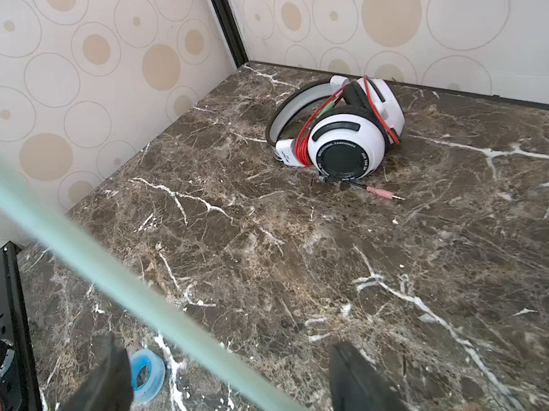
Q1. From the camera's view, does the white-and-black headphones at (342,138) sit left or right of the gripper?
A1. Right.

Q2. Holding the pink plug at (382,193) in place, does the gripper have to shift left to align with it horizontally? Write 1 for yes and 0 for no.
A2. 0

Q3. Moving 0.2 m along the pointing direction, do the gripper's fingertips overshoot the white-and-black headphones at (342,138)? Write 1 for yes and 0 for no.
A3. 0

